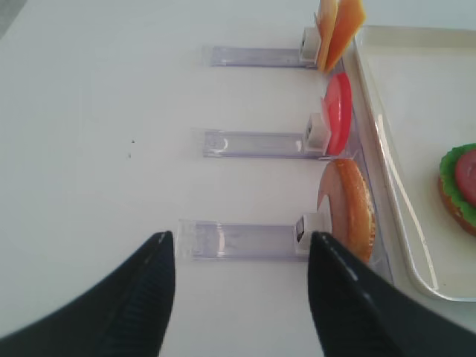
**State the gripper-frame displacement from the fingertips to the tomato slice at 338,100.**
Right by 9.3 cm, up by 0.1 cm and forward by 23.2 cm

